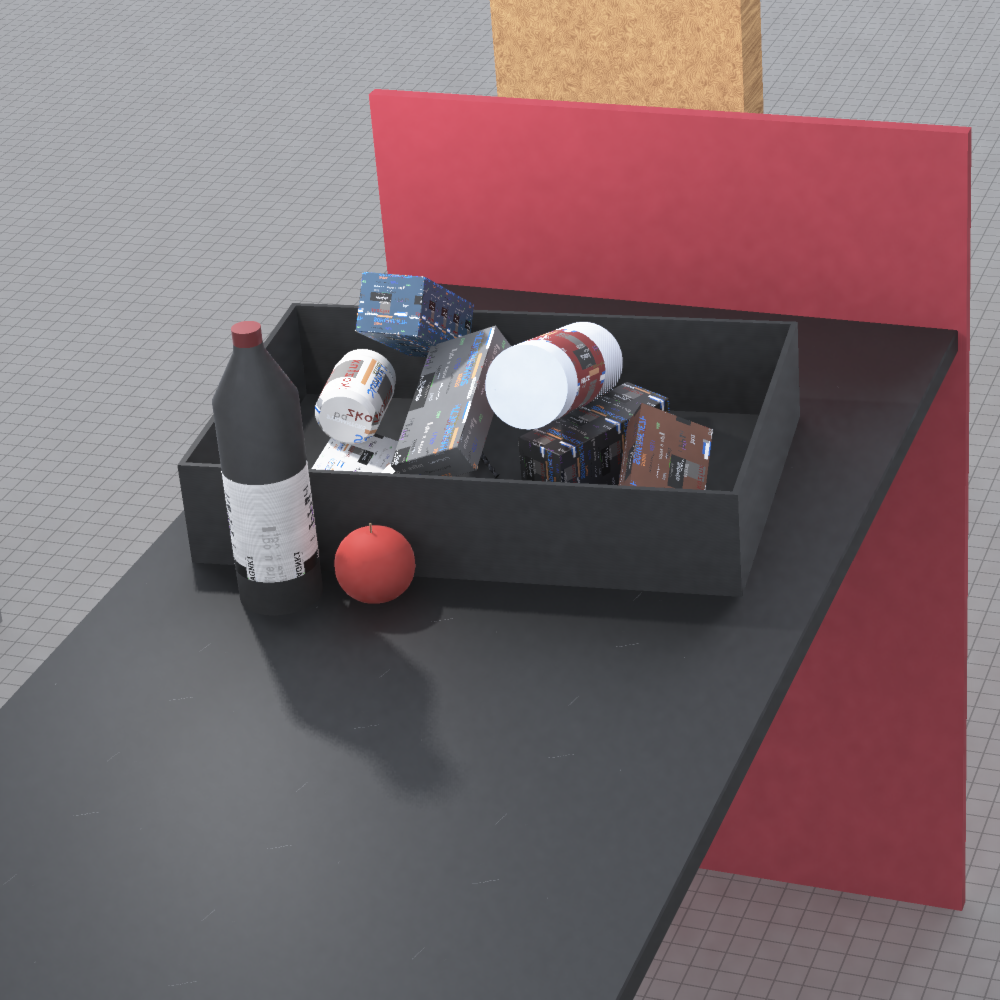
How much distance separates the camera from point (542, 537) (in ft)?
9.290

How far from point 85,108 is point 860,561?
3665 millimetres

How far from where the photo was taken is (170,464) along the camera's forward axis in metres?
5.042

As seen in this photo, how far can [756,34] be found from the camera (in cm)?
443.2

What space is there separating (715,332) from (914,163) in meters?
0.337

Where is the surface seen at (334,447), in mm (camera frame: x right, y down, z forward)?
(-183, -58, 3025)

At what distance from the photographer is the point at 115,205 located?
614.9 centimetres

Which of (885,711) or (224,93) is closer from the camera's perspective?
(885,711)

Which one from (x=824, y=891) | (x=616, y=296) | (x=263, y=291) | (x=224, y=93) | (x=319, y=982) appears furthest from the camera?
(x=224, y=93)

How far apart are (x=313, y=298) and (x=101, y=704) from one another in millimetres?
2973

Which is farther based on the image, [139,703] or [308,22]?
[308,22]

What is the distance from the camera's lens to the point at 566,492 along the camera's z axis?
279.8 centimetres

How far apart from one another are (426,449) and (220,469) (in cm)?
21.8

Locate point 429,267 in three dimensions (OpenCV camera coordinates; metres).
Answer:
(-0.091, -0.300, 3.532)

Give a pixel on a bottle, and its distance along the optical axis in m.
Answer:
(266, 480), 2.769 m

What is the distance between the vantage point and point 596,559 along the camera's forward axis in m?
2.829

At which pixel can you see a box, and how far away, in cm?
(410, 312), 295.6 cm

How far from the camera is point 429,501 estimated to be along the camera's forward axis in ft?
9.329

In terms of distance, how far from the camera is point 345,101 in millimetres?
6610
